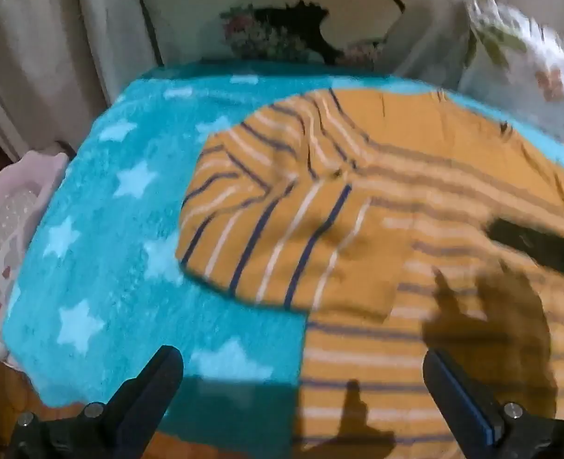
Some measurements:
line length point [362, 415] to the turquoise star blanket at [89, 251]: 12 inches.
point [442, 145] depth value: 12 inches.
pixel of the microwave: Not found.
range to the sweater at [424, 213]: 10 inches.
